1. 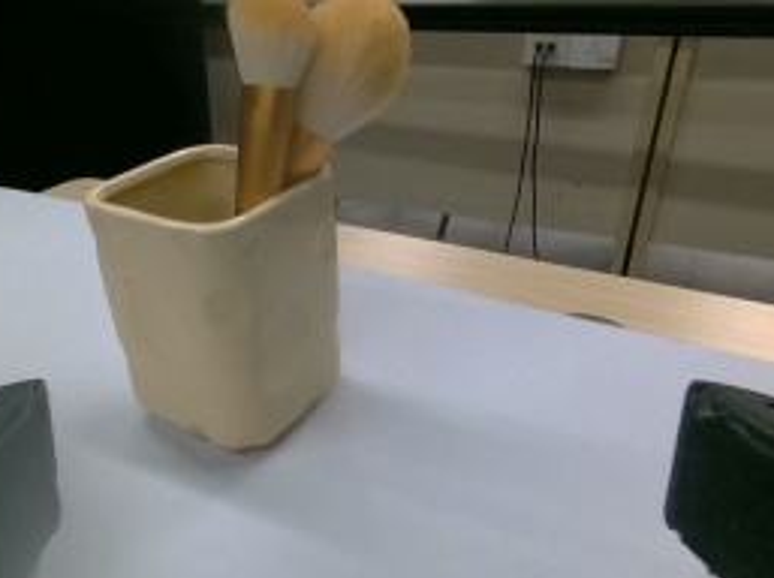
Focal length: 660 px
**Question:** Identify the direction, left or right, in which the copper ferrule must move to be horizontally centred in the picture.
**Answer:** right

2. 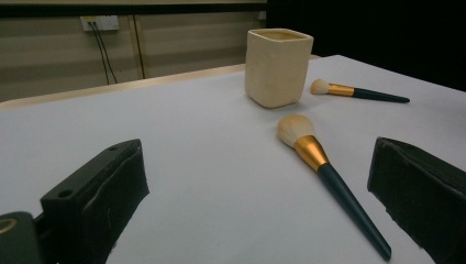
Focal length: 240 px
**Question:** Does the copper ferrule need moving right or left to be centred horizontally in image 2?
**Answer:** left

